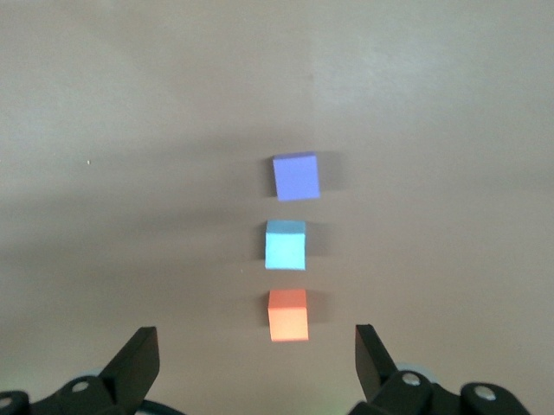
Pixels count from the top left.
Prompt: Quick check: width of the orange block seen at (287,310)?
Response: 6.2 cm

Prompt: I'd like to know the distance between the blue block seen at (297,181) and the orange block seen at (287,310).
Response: 21.4 cm

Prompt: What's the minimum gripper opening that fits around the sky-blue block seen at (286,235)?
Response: 5.9 cm

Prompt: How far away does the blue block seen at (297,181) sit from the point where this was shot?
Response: 48.4 cm

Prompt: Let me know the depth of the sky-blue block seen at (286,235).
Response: 50.3 cm

